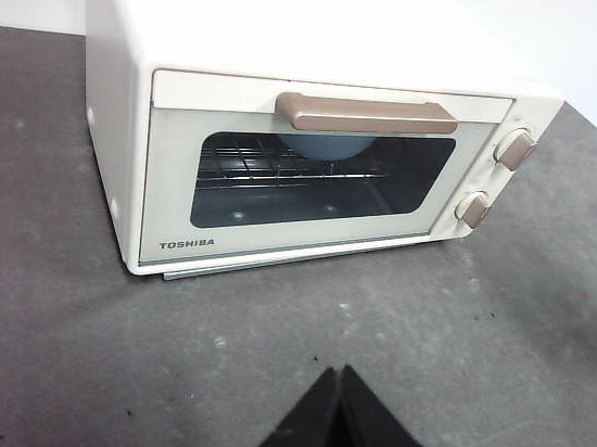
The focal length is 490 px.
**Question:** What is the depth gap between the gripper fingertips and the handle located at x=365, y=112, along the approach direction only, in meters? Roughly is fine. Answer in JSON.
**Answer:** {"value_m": 0.24}

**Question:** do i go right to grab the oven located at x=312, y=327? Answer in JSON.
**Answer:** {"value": false}

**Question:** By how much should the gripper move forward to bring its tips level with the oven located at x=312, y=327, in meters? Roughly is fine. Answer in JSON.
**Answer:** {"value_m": 0.28}

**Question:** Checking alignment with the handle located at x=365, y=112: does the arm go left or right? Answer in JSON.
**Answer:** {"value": "right"}

